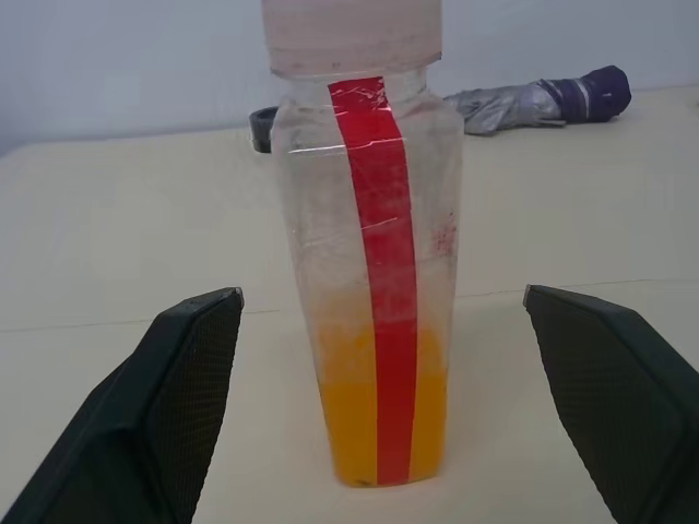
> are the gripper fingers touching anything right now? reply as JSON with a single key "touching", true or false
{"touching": false}
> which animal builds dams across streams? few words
the beaver
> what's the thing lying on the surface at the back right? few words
looks like a folded umbrella
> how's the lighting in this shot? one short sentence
The lighting is soft and fairly even, with no harsh shadows.
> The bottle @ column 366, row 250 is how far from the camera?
107 mm.
